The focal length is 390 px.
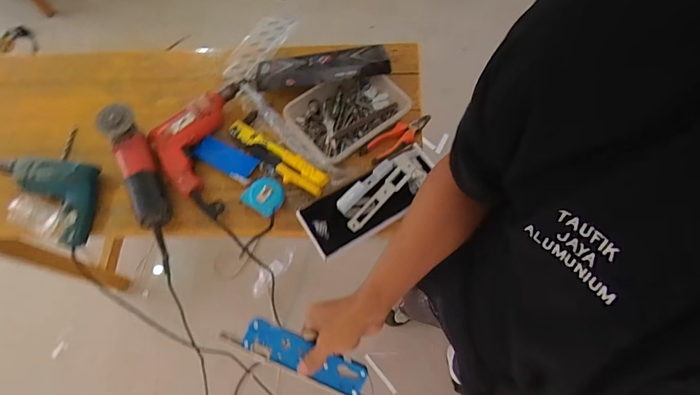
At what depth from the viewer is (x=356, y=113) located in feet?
2.697

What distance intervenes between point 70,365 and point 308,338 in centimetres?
127.0

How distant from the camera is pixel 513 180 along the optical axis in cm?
25.7

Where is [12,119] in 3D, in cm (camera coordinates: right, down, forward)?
(-77.8, -17.9, 89.7)

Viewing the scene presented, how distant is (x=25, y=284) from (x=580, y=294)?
176.1 cm

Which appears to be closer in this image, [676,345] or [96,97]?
[676,345]

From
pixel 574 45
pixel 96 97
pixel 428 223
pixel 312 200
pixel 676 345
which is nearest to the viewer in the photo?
pixel 676 345

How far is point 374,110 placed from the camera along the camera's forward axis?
0.829m

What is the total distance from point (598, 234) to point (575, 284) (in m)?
0.040

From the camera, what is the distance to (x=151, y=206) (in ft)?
2.370

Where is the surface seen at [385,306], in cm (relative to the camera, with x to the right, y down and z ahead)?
(4.5, 13.7, 48.9)

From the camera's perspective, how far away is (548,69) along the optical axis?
0.261 meters

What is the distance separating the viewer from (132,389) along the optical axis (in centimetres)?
128.7

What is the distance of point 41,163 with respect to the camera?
754 mm

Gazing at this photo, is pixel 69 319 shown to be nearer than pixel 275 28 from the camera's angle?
No

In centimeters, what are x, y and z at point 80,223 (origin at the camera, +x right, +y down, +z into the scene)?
(-51.5, 5.0, 74.3)

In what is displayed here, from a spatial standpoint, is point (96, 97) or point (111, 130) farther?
point (96, 97)

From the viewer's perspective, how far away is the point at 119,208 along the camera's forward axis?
2.552ft

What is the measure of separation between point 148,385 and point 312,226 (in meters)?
1.010

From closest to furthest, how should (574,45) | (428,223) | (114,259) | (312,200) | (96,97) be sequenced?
1. (574,45)
2. (428,223)
3. (312,200)
4. (96,97)
5. (114,259)

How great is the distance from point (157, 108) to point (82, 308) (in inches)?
36.66

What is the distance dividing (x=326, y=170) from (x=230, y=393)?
86.7cm

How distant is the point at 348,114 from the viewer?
2.686 feet
